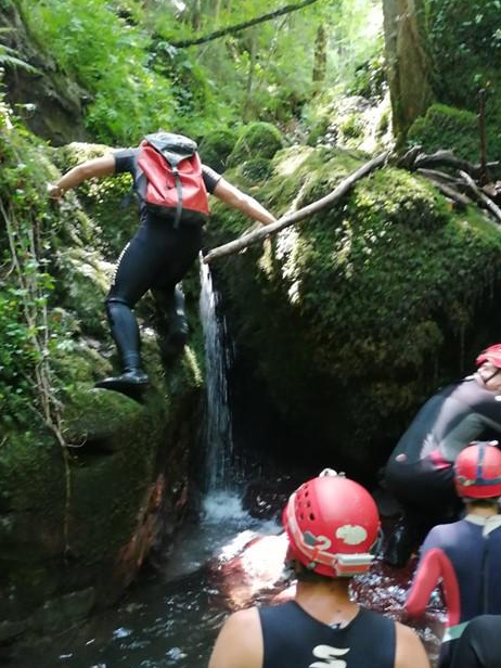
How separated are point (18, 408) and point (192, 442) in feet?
9.28

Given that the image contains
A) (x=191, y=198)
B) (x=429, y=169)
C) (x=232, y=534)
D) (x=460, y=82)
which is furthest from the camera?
(x=460, y=82)

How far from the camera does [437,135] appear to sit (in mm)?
9672

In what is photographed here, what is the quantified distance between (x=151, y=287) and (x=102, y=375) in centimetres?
106

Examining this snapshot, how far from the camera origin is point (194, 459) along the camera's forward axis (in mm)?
7919

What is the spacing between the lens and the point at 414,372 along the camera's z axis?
7.27m

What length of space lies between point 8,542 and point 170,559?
2.25 m

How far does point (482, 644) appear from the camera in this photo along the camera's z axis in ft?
7.85

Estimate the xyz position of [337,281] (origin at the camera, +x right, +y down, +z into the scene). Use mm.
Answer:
(875, -518, 7291)

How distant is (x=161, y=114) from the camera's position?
493 inches

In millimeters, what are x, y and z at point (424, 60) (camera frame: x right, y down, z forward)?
(2350, -3677, 10087)

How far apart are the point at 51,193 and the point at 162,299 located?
136 centimetres

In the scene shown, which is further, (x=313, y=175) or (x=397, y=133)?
(x=397, y=133)

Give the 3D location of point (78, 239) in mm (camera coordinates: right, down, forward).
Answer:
(-1602, -875, 6774)

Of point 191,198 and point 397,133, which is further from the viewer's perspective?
point 397,133

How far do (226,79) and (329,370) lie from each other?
42.7 feet

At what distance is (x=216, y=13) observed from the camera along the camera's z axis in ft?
61.6

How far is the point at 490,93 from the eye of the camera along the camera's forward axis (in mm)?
10292

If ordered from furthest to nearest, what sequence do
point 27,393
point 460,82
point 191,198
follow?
point 460,82 > point 191,198 > point 27,393

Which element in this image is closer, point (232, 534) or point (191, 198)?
point (191, 198)

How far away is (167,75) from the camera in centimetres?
1597

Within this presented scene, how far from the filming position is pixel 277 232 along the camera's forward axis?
776 cm

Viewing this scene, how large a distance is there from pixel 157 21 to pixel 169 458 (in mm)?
13629
